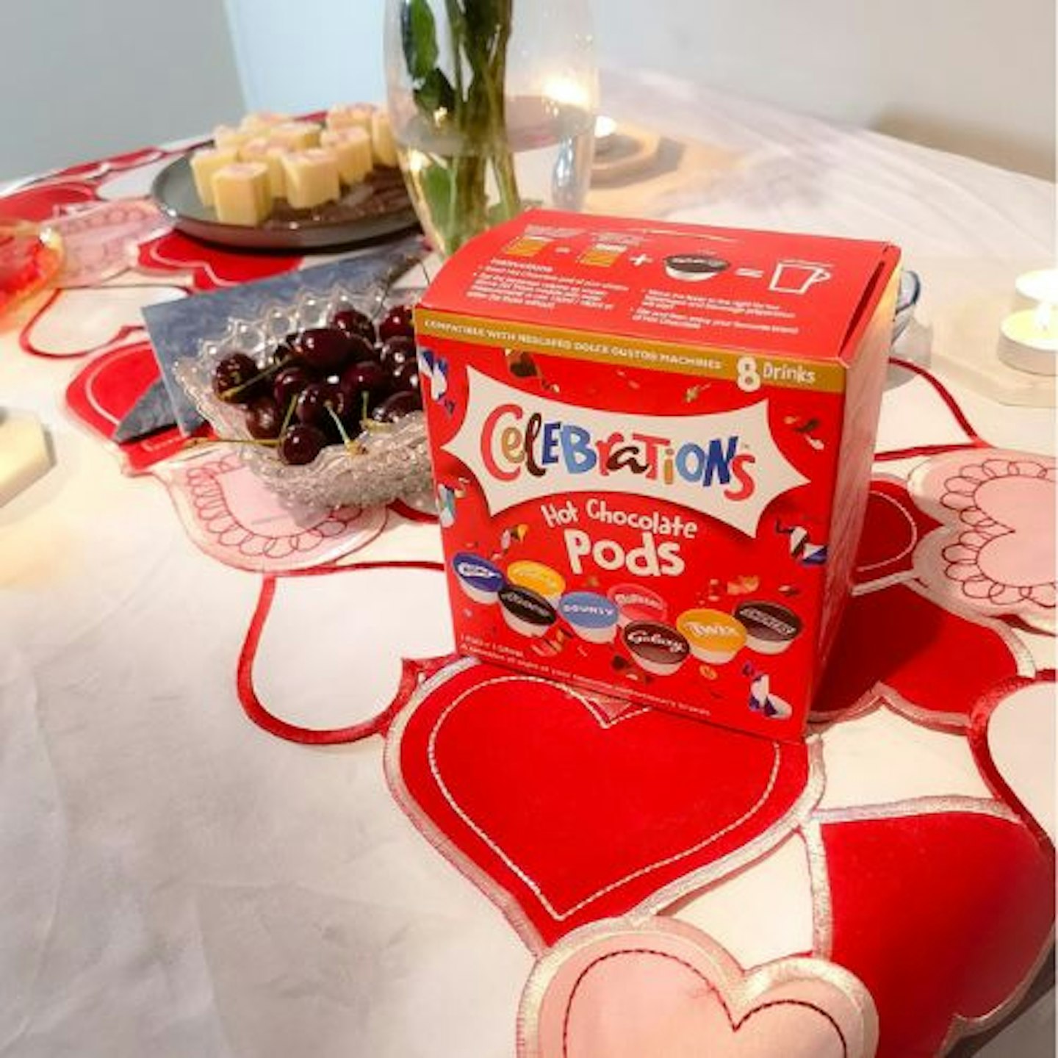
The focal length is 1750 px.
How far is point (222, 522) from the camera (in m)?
0.80
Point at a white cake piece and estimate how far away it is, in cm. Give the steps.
Pixel: (242, 192)
Endpoints: (240, 223), (243, 162)
Apparent span = √((243 − 240)² + (223 − 162)²) = 61 px
Actual span ≈ 3.6 cm
Distance from the camera = focal length × actual span / apparent span = 1750 × 3.6 / 61 = 103.3 cm
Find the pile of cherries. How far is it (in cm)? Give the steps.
Pixel: (326, 383)
Endpoints: (222, 400), (415, 353)
Apparent span = √((415 − 222)² + (400 − 353)²) = 199 px
Actual span ≈ 8.9 cm
Distance from the camera = focal length × actual span / apparent span = 1750 × 8.9 / 199 = 78.3 cm
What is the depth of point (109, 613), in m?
0.75
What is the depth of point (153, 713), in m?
0.70
